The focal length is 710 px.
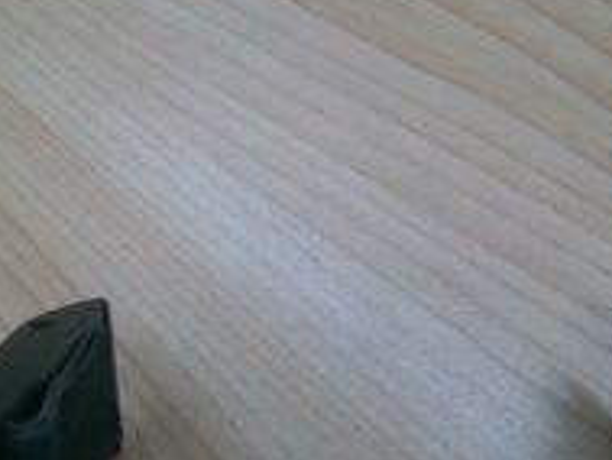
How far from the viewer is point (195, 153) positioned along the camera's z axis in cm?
13.2

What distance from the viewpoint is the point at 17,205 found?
12.6 centimetres

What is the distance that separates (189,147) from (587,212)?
0.073 metres

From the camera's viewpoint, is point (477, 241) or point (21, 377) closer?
point (21, 377)

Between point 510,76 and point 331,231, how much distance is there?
52 millimetres

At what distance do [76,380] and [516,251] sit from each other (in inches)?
3.04

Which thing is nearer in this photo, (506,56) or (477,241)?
(477,241)

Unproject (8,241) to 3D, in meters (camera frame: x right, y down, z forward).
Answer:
(-0.051, 0.002, 0.121)

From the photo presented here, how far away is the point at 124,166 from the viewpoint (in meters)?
0.130

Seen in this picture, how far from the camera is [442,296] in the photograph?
4.53 inches

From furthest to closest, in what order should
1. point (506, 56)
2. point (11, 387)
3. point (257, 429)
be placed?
point (506, 56) > point (257, 429) > point (11, 387)

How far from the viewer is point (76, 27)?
0.496 ft

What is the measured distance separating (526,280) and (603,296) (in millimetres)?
13

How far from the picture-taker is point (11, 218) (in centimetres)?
12.4

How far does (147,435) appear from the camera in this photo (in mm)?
102

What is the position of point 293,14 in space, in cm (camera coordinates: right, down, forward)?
(-0.3, -4.5, 15.3)

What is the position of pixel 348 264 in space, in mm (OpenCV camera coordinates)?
(7, 6, 119)

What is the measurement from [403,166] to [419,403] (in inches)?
1.79

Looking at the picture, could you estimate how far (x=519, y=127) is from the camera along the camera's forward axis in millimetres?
136

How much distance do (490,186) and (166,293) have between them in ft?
0.198

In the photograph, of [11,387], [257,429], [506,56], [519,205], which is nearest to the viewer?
[11,387]

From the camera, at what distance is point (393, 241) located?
12.1cm

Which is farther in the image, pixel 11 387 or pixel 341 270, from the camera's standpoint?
pixel 341 270
